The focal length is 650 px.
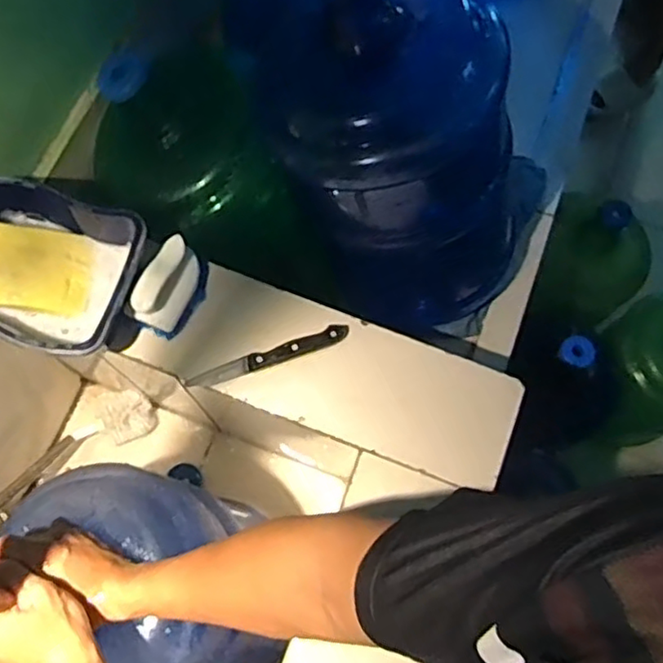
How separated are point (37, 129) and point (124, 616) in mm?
563

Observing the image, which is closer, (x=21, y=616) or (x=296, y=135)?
(x=21, y=616)

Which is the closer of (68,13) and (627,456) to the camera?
(68,13)

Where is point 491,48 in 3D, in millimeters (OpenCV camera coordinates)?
(148, -261, 600)

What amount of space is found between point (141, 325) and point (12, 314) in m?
0.130

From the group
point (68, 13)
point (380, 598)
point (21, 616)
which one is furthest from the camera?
point (68, 13)

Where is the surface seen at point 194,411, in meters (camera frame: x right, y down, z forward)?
(-0.227, 0.134, 1.080)

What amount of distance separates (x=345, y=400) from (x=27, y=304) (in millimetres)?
352

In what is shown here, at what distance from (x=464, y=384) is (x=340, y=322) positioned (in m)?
0.152

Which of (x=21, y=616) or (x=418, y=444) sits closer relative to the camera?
(x=21, y=616)

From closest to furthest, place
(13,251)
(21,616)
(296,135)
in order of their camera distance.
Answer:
1. (21,616)
2. (296,135)
3. (13,251)

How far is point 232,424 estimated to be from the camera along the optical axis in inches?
41.88

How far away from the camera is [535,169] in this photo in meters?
0.977

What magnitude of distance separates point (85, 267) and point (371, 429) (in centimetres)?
35.8

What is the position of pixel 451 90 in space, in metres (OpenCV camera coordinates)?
(0.112, -0.227, 0.611)

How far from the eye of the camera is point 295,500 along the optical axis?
1039 mm

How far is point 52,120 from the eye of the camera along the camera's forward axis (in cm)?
79.3

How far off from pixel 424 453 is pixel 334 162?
1.031 ft

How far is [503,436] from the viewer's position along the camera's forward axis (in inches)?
27.45

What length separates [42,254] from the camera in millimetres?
691

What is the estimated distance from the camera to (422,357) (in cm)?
71.8

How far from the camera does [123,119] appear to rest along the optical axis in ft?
2.761

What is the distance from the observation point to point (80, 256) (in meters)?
0.711
